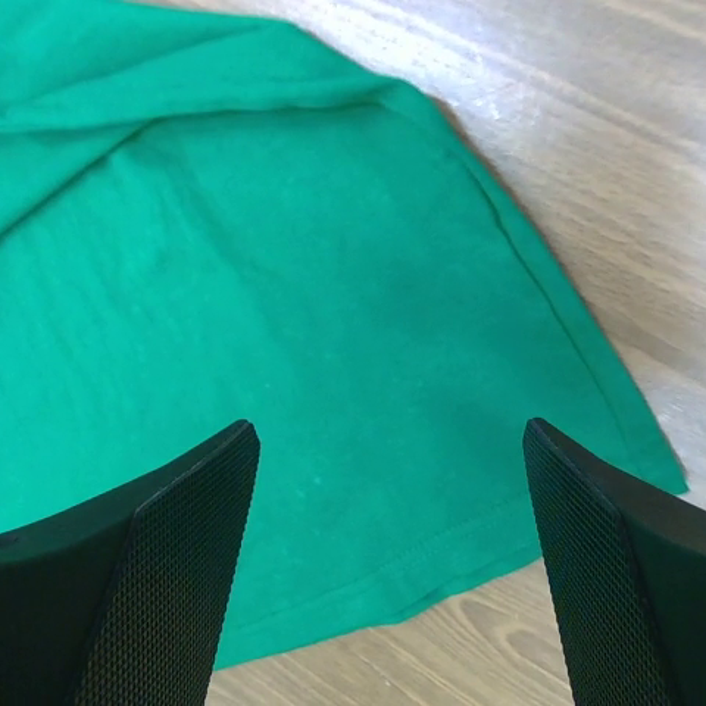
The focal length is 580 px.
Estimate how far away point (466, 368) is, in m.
0.22
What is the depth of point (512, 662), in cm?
25.0
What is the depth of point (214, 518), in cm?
11.8
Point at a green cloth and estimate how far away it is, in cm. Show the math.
Position in the image: (208, 224)
Endpoints: (309, 37), (309, 642)
Apparent span = 642 - 37 = 605 px
Physical span ≈ 26.9 cm
Depth = focal length * physical span / apparent span = 580 * 26.9 / 605 = 25.8 cm
